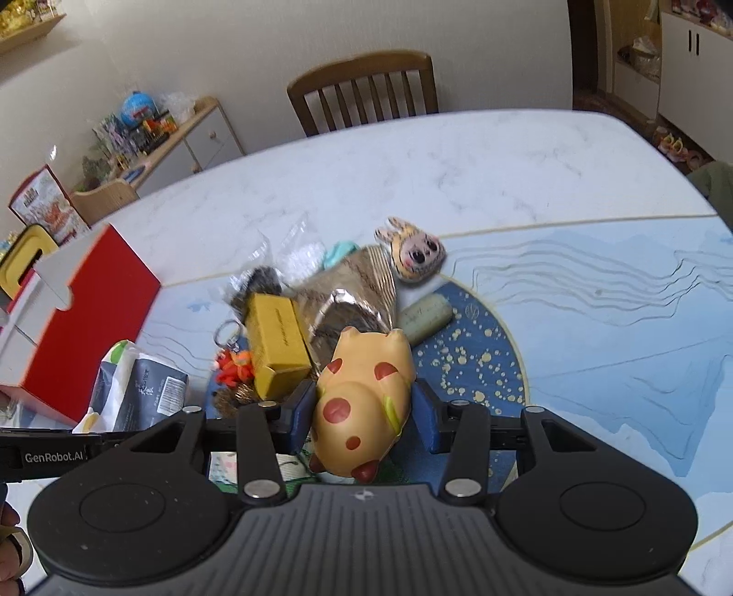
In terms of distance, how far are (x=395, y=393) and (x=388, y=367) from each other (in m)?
0.011

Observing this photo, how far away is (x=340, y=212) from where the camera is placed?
0.365 meters

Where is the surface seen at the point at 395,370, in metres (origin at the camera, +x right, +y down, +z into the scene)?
(0.013, 0.026, 0.137)

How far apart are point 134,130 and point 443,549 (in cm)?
122.6

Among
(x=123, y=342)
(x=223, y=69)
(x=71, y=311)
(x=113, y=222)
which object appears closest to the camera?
(x=123, y=342)

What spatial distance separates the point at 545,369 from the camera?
20.2 centimetres

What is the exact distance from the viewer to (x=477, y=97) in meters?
0.981

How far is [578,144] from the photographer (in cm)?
34.8

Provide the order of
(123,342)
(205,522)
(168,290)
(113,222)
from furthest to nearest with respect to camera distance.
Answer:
(113,222)
(168,290)
(123,342)
(205,522)

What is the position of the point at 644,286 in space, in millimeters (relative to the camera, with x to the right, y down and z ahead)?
(230, -17, 211)

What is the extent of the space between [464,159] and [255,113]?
3.271ft

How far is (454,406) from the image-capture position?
0.101m

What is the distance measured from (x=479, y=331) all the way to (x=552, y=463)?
180mm

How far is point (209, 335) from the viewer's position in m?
0.301

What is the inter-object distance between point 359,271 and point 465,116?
1.215 ft

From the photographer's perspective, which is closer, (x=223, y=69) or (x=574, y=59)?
(x=223, y=69)

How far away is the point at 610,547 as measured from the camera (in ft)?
0.109

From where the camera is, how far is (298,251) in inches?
11.09

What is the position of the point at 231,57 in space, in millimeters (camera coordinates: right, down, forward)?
(-445, -843, 872)

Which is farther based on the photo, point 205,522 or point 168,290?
point 168,290

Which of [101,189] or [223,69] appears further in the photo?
[223,69]

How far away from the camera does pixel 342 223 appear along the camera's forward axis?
35.1cm

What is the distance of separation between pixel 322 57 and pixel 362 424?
3.818 ft
